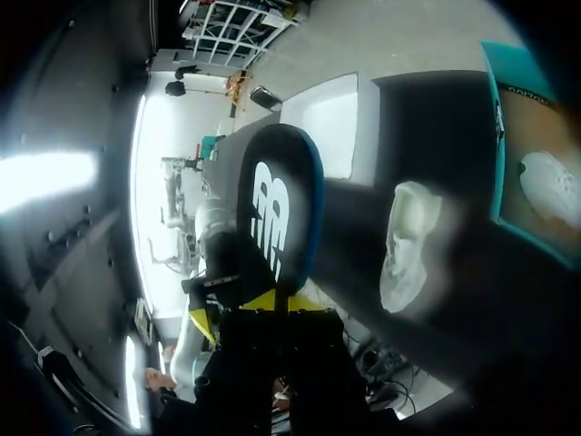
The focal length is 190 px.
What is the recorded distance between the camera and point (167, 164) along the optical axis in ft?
4.402

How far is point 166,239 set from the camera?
3898mm

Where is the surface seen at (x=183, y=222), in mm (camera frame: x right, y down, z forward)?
(-787, 21, 1361)

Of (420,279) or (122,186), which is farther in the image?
(122,186)

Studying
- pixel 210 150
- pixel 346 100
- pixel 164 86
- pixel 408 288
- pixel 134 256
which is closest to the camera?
pixel 408 288

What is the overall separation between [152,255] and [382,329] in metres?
2.209

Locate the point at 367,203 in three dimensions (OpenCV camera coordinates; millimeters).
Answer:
(220, -46, 474)

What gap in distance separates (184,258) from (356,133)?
6.168ft

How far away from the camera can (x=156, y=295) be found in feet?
13.345

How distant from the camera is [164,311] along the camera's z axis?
423.1cm

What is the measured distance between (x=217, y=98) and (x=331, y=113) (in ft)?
15.228

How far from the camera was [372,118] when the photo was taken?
396 millimetres

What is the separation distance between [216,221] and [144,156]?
14.966 ft

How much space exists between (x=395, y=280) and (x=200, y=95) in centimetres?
503.4

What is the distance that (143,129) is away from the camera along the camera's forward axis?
10.372ft

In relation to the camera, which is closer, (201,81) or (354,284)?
(354,284)

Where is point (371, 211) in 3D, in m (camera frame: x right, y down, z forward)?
(0.227, -0.024, 0.461)

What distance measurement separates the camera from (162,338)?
141.33 inches

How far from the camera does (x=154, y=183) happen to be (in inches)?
142.97

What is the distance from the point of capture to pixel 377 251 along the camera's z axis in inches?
17.55

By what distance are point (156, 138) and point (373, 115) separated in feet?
15.251

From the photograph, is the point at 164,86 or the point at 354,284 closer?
the point at 354,284

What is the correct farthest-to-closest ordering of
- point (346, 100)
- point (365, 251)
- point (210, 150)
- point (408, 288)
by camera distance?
point (210, 150) > point (365, 251) > point (346, 100) > point (408, 288)
